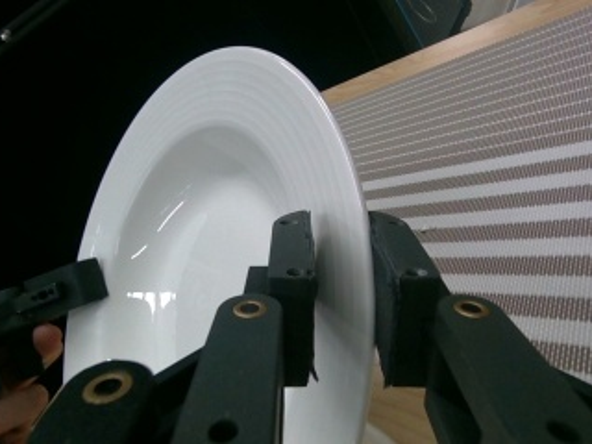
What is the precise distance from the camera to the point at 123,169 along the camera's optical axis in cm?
22.1

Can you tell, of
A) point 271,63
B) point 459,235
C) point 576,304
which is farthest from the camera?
point 459,235

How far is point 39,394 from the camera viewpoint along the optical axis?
0.230 metres

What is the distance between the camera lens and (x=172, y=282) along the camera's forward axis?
208 mm

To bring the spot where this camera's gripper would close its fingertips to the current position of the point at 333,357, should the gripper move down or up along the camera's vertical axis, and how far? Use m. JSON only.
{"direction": "down", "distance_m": 0.023}

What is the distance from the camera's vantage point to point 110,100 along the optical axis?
3.459 ft

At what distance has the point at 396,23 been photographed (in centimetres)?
147.4

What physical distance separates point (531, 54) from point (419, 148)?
11.2 cm

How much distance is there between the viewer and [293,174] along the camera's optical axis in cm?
11.7

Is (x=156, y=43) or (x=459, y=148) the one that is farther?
(x=156, y=43)

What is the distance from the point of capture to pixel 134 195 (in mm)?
215

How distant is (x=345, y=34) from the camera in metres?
1.396

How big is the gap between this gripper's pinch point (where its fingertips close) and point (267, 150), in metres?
0.043

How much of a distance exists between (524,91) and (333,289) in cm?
27.1

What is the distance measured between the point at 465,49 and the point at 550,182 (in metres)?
0.216

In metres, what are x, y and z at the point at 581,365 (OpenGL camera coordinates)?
(0.114, -0.057, -0.157)

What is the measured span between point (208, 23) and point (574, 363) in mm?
1241

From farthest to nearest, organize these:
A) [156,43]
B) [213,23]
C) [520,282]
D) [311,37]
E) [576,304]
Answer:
[311,37]
[213,23]
[156,43]
[520,282]
[576,304]

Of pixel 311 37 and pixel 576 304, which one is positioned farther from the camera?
pixel 311 37

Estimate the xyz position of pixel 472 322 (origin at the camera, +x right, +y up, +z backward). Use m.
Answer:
(0.028, -0.016, -0.064)

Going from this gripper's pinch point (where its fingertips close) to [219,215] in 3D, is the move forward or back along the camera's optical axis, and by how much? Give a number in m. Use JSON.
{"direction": "forward", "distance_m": 0.080}

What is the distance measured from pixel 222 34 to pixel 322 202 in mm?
1243

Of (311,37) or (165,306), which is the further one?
(311,37)

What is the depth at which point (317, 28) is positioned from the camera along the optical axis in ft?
4.424

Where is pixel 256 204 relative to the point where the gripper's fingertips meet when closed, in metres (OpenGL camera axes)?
(-0.028, 0.014, -0.062)

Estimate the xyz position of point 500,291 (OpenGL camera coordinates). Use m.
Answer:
(0.103, -0.035, -0.199)

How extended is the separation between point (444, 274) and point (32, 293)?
22.3 cm
